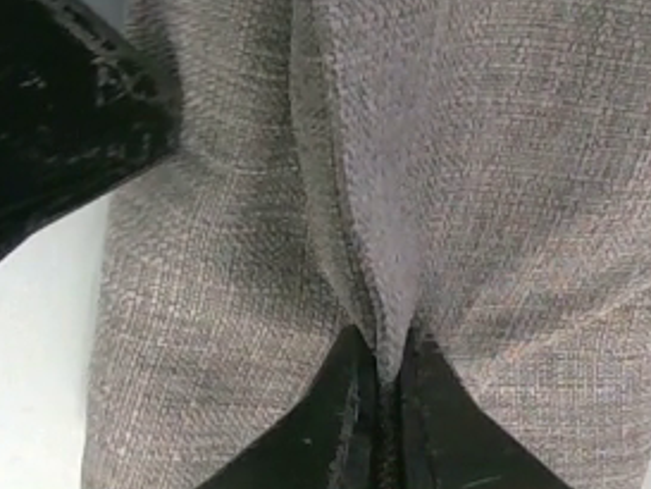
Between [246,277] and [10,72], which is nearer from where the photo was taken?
[10,72]

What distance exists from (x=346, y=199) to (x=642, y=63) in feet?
0.169

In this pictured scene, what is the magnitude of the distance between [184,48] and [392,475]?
3.06 inches

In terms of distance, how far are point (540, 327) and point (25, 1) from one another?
0.347 feet

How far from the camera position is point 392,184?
151mm

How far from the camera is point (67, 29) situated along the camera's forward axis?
4.75 inches

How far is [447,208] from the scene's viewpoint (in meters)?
0.158

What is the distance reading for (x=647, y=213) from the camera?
15.8 cm

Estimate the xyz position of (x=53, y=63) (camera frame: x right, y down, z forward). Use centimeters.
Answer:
(-3.4, -2.3, 12.1)

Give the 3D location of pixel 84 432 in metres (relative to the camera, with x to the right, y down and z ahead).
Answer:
(-0.047, 0.036, 0.187)

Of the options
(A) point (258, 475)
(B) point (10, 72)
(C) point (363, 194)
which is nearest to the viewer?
(A) point (258, 475)

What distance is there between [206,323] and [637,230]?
0.079 m

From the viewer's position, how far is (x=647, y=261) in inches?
6.51

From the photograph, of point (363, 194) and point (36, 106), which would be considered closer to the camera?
point (36, 106)

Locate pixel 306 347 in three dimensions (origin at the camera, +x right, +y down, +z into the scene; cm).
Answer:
(-0.4, 1.9, 17.6)

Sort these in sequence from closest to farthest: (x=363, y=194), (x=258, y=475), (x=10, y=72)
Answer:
(x=258, y=475)
(x=10, y=72)
(x=363, y=194)

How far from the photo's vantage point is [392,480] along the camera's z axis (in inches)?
3.93

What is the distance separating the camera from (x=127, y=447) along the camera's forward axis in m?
0.186

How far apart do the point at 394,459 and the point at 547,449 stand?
9.8cm

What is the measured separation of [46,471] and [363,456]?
117 mm

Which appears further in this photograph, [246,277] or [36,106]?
[246,277]

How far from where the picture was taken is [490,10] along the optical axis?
0.472 ft

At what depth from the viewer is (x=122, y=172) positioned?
143 mm
